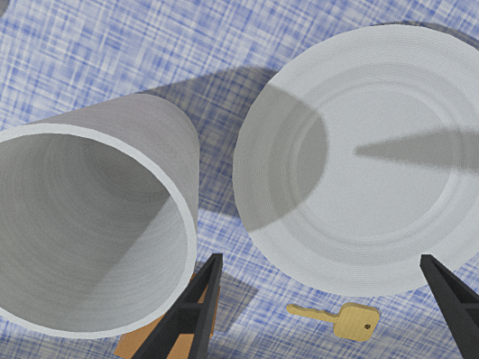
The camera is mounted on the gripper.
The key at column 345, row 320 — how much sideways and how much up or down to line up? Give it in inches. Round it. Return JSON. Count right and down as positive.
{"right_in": 1, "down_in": 4}
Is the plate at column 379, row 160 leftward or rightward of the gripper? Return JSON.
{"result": "right"}
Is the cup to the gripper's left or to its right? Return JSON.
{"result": "left"}
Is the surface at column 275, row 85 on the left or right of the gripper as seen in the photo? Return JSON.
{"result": "left"}
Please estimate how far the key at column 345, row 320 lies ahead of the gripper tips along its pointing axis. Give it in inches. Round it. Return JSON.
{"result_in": 4}
